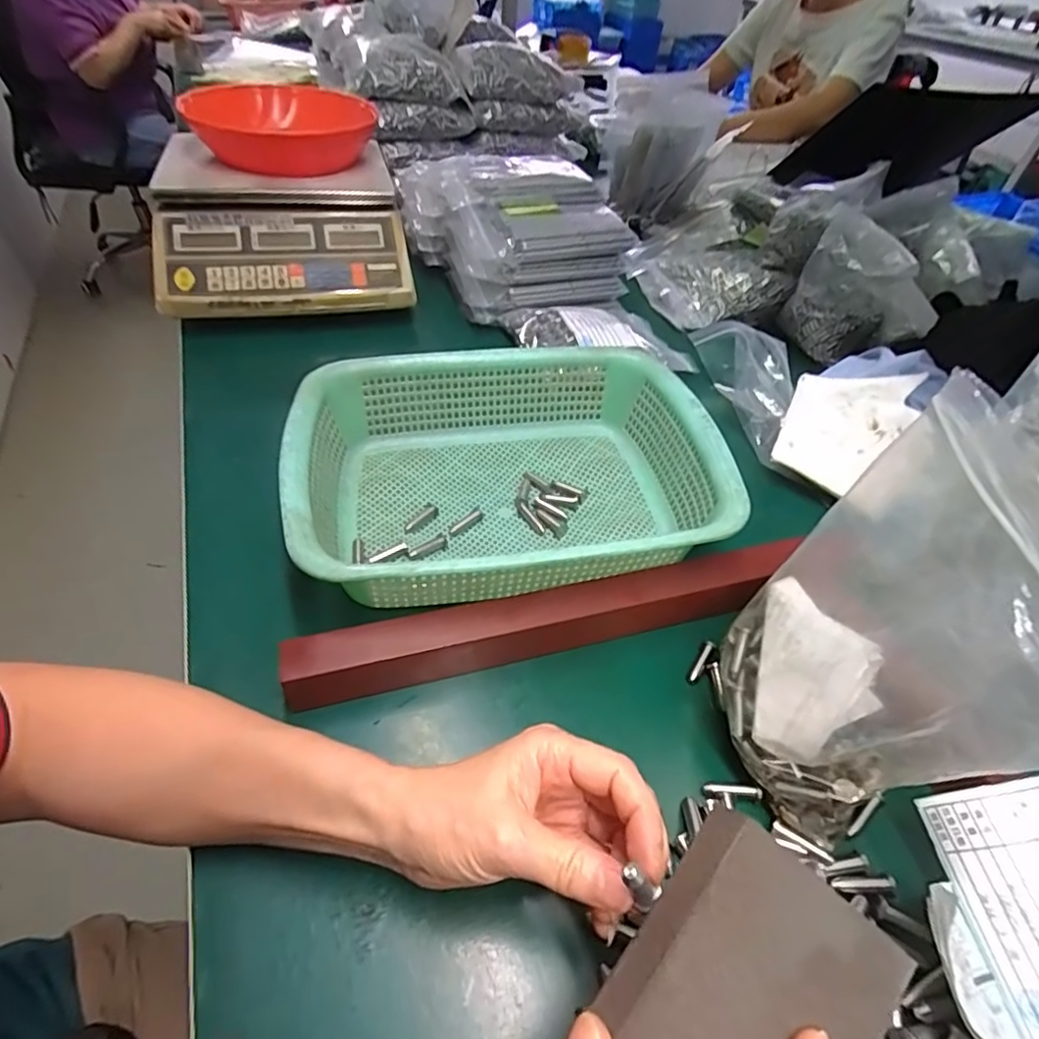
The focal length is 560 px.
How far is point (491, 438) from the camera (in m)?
0.384
